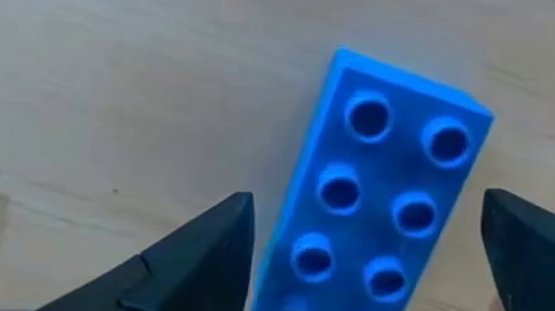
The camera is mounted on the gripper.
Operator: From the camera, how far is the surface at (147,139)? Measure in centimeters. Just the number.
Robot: 11.8
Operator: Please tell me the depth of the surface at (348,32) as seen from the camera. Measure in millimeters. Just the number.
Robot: 105
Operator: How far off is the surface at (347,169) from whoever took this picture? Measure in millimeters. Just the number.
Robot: 94
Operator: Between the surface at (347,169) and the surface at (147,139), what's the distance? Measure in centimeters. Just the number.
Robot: 5.0
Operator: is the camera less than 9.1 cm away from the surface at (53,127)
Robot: No.
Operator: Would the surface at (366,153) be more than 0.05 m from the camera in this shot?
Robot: Yes.
